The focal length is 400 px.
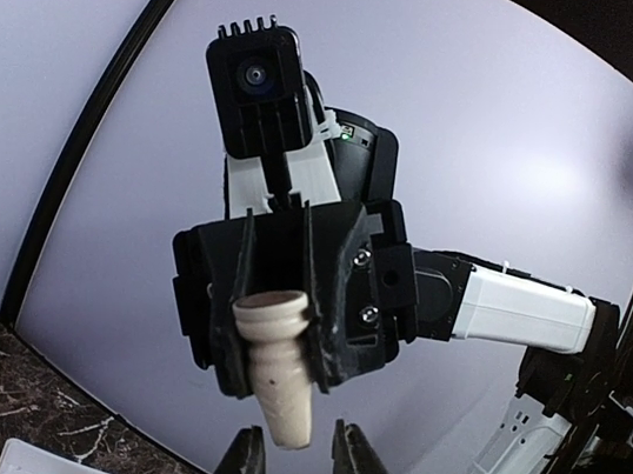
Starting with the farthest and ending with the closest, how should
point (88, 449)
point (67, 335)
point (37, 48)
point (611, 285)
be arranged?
1. point (67, 335)
2. point (611, 285)
3. point (37, 48)
4. point (88, 449)

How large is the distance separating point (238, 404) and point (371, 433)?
0.214 meters

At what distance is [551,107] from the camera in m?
0.594

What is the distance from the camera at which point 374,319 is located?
14.7 cm

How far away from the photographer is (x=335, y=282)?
104 mm

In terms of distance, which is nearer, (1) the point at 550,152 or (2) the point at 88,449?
(2) the point at 88,449

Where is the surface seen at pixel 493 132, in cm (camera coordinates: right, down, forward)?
(28.9, -16.7, 59.9)

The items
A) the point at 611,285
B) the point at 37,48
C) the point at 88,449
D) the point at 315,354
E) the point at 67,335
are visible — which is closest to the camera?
the point at 315,354

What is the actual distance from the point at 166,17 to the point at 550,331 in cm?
77.6

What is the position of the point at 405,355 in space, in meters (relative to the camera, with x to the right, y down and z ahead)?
(0.135, 0.179, 0.584)

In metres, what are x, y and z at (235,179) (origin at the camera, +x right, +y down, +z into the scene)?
(-0.036, -0.025, 0.175)

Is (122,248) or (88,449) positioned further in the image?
(122,248)

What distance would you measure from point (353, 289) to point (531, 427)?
322mm

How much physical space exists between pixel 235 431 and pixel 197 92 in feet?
1.861

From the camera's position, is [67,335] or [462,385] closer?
[462,385]

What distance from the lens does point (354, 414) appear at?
58.3 cm

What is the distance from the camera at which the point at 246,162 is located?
6.79 inches

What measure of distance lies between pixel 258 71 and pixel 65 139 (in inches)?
25.27

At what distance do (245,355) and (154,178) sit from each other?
0.610m

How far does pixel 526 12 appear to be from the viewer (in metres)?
0.606

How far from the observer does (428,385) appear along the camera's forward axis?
58.0 centimetres

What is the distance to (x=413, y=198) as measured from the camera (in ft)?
1.971

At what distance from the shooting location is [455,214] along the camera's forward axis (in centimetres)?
59.5
